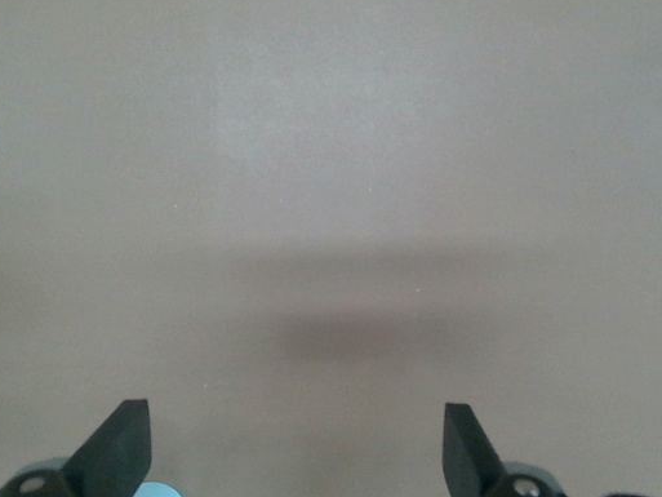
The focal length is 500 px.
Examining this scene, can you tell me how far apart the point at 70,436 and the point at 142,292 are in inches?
7.58

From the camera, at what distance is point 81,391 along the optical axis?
0.563 m

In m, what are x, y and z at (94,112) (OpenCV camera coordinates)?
(-0.245, -0.141, 0.512)

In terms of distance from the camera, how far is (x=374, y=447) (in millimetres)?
567

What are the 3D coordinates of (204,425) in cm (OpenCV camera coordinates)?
(-14.2, 19.8, 56.7)

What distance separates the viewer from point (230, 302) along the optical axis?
0.543 m

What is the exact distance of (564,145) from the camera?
0.509 metres

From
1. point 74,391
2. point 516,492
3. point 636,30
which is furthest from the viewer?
point 74,391

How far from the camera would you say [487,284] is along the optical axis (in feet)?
1.754

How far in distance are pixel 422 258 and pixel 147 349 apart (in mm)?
316

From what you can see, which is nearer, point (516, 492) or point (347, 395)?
point (516, 492)

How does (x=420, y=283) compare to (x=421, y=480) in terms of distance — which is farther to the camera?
(x=421, y=480)

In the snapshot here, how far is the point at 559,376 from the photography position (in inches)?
21.65

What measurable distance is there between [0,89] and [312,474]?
0.534 m

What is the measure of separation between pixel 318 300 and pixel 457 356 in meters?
0.165

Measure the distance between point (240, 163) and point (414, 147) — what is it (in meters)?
0.181

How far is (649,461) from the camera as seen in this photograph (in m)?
0.564

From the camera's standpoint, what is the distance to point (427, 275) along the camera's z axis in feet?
1.752

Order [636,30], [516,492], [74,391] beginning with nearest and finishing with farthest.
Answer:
[516,492]
[636,30]
[74,391]

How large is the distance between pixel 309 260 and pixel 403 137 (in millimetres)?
161

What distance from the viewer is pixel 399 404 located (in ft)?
1.831

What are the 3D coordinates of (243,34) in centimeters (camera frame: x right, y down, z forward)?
(-8.9, -21.7, 49.7)
